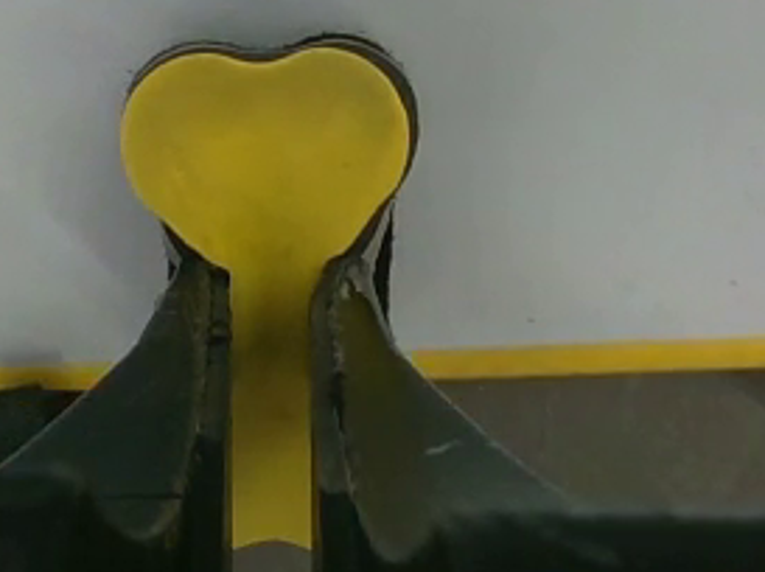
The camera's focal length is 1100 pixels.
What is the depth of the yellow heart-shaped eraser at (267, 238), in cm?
13.9
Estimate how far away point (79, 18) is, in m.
0.174
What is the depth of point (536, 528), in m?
0.035
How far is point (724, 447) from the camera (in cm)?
21.2
